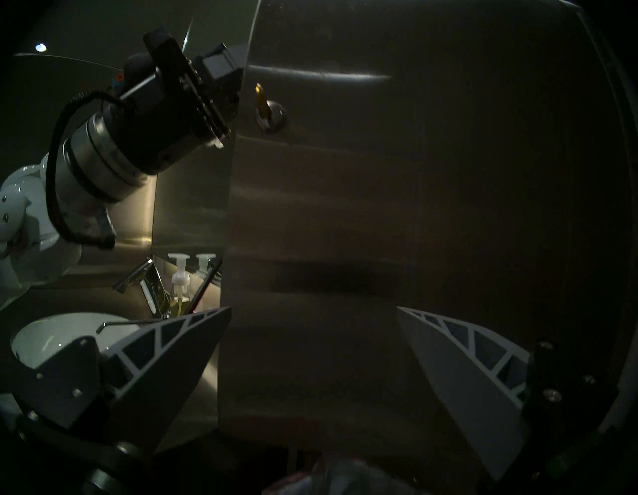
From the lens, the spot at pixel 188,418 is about 318 mm away.
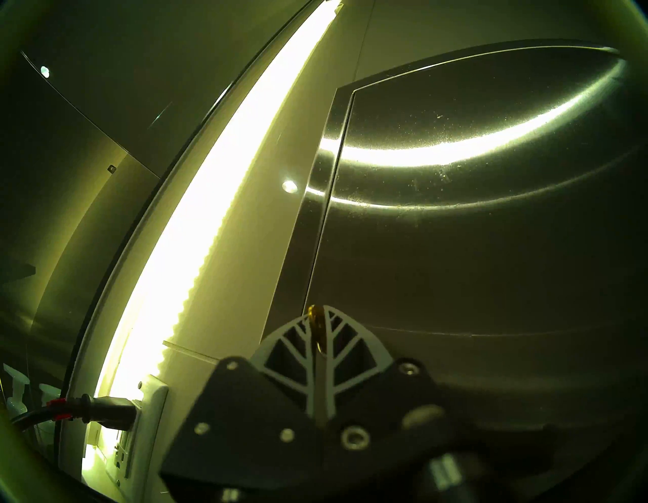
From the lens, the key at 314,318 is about 118 mm away.
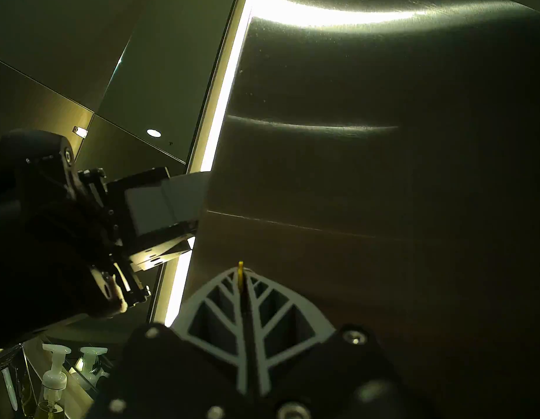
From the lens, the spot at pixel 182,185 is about 142 mm away.
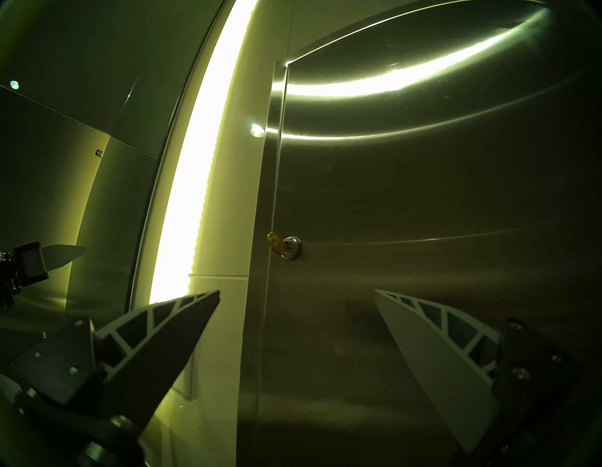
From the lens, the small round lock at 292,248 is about 201 mm away.
